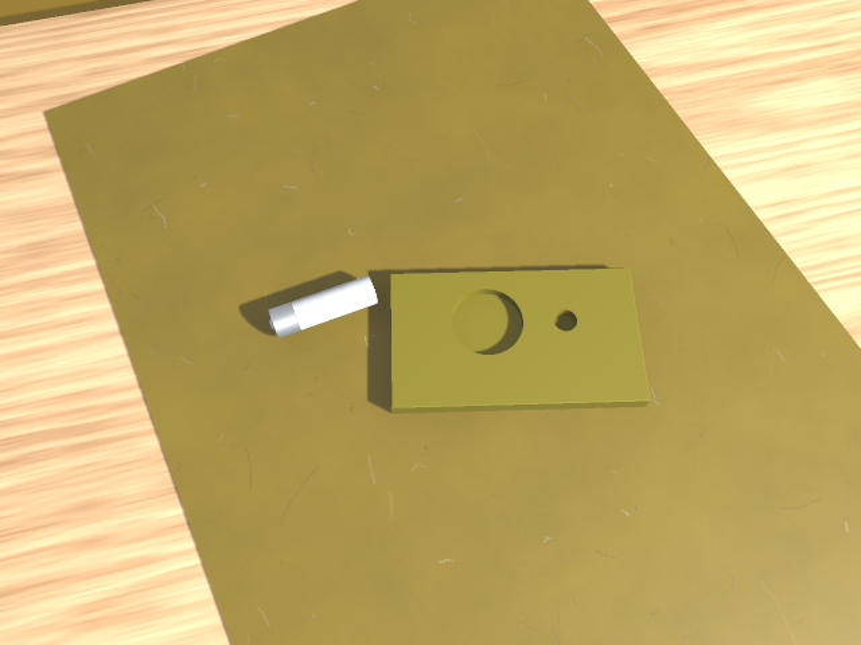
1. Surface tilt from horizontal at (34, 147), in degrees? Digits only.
0
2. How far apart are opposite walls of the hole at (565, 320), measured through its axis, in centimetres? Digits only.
1.1
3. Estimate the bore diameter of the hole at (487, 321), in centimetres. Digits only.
3.4
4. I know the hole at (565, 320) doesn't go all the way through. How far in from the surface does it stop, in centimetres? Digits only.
0.7
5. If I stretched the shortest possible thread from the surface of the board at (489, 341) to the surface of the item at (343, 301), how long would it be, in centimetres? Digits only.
0.6
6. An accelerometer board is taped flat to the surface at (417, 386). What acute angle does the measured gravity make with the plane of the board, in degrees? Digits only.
90
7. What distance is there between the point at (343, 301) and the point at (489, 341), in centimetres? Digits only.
7.1
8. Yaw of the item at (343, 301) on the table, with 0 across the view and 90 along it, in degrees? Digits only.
22
